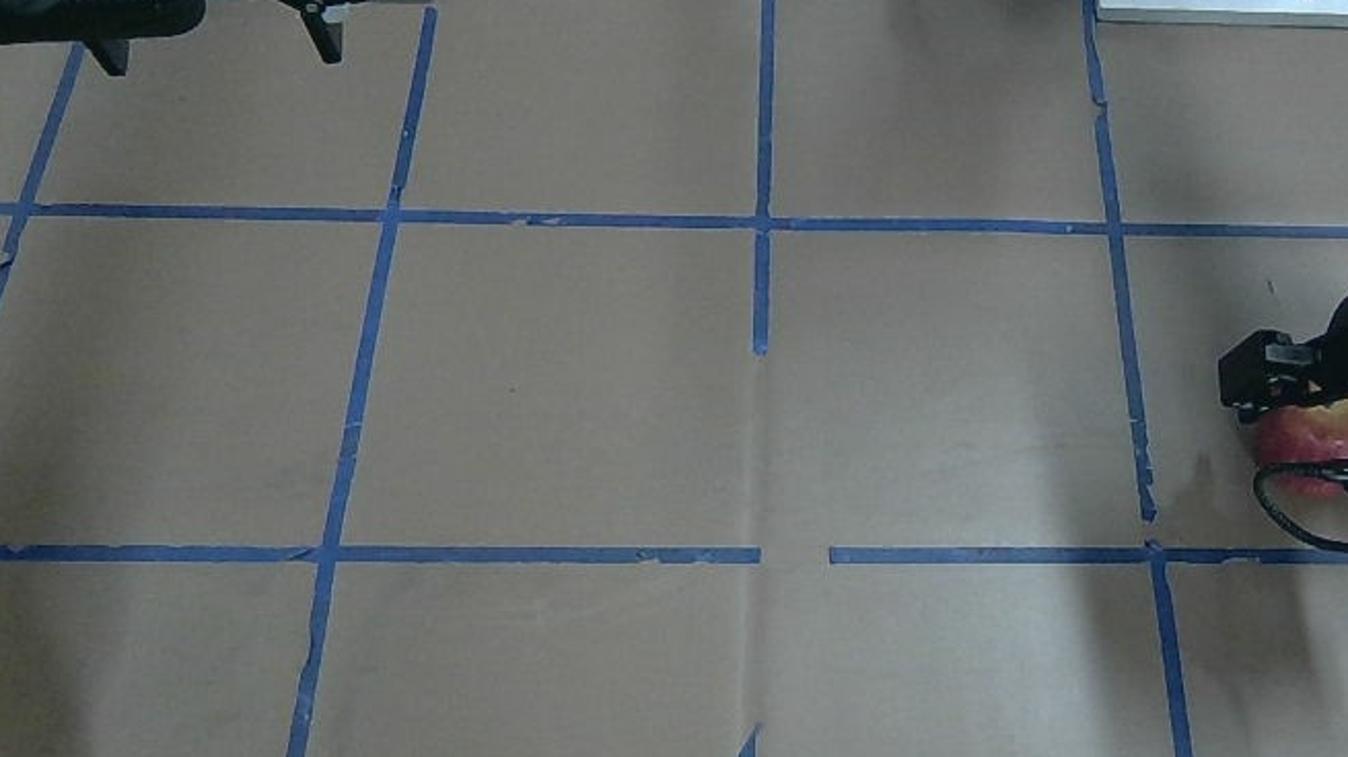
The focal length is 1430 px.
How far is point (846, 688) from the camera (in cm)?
81.9
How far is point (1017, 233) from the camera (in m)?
0.979
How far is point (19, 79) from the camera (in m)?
0.999
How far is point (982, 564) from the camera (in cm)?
85.8
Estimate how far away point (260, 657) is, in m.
0.805
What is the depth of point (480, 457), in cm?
87.7
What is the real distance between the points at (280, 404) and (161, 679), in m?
0.178
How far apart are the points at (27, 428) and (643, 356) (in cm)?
37.3
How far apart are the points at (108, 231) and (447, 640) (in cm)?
37.7
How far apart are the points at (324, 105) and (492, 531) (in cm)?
34.9
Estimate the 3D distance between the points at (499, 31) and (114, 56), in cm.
43.6
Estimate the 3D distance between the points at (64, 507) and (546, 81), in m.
0.417
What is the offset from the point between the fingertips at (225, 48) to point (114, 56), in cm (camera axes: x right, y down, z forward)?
-4.3, 0.6, -1.2
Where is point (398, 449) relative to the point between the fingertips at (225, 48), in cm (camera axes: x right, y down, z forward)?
-0.4, 19.5, 24.4
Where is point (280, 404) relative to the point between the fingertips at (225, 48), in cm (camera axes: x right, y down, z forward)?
-8.2, 16.8, 25.8
